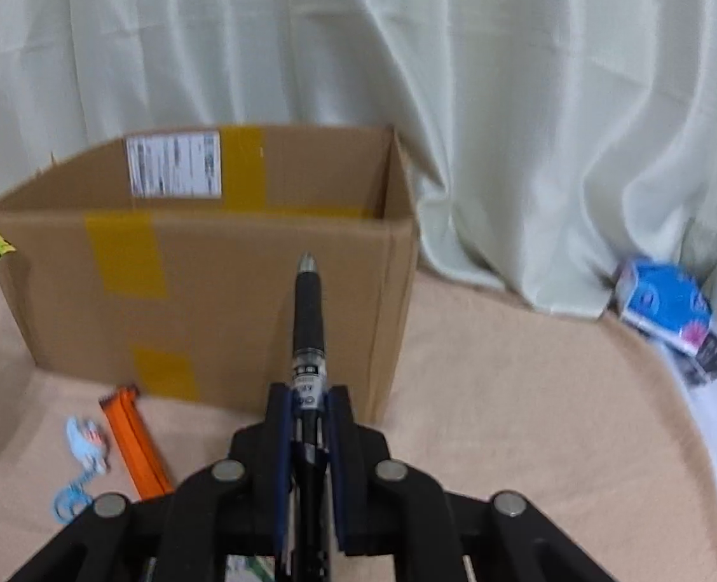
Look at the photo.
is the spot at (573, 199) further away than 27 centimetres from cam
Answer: yep
